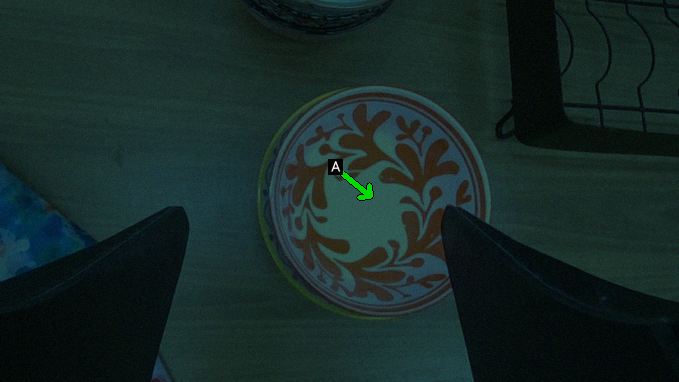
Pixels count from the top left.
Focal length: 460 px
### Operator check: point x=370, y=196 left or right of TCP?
right

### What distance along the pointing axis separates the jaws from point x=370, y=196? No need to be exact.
approx. 8 centimetres

